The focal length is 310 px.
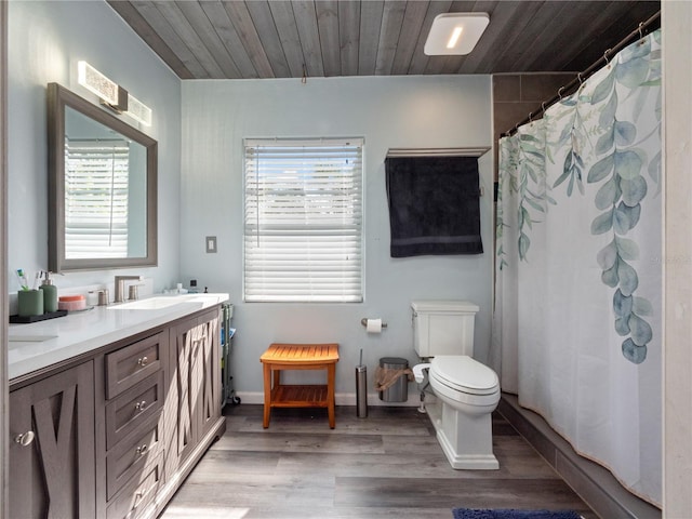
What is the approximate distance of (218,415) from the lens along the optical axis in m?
1.98

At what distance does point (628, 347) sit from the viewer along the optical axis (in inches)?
50.4

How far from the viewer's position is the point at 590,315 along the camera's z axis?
4.90 ft

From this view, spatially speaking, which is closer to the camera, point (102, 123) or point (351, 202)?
point (102, 123)

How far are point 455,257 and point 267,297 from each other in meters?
1.48

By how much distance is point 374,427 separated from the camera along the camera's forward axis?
2.07 meters

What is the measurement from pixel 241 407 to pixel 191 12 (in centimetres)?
255

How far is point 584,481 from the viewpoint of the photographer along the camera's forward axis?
145 cm

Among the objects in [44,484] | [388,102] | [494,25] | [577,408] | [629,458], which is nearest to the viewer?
[44,484]

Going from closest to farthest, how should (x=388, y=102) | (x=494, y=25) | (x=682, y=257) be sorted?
(x=682, y=257), (x=494, y=25), (x=388, y=102)

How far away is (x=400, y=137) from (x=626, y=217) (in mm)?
1515

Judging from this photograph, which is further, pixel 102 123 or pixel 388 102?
pixel 388 102

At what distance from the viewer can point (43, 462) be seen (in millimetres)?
830

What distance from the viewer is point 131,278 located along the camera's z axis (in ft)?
5.77

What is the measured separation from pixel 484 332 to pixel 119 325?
229cm

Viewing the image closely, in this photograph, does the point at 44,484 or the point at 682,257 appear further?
the point at 44,484

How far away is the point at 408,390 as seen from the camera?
2.35m

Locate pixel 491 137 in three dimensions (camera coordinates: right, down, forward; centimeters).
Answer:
(110, -92, 237)

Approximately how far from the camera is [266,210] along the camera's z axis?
240 cm

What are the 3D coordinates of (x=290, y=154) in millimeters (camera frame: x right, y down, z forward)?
(-427, -808, 2391)

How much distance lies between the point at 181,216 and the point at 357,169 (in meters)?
1.41

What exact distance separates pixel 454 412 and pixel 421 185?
152 cm

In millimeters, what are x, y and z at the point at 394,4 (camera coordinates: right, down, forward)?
(256, -1357, 1661)
